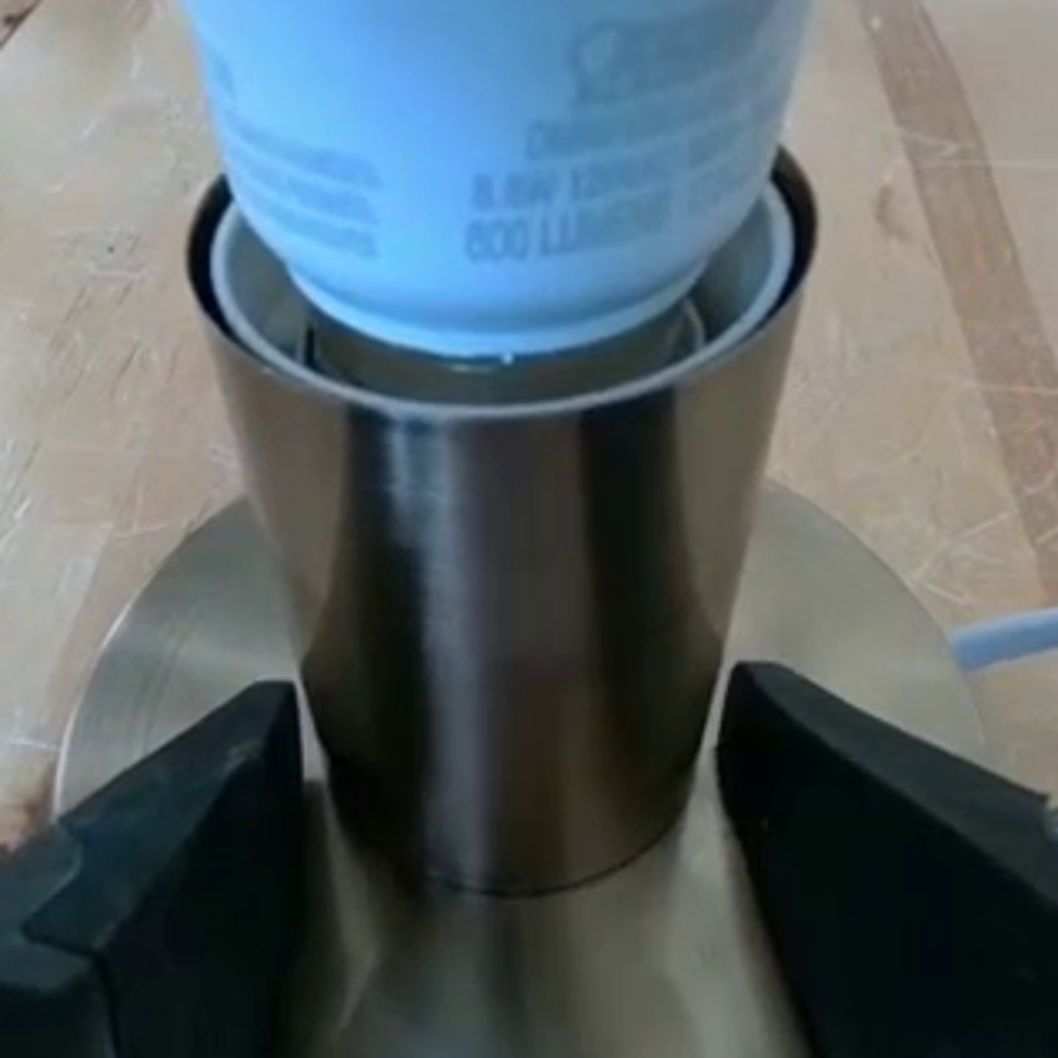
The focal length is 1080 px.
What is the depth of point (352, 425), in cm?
6.6
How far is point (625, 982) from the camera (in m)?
0.10
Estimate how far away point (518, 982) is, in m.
0.10
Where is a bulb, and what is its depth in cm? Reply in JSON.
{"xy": [498, 121], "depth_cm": 5.3}
